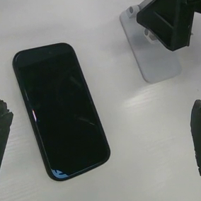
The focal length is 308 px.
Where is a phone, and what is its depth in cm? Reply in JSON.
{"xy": [61, 109], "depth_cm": 34.7}
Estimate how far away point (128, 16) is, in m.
0.432
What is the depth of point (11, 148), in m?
0.320
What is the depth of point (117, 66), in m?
0.408
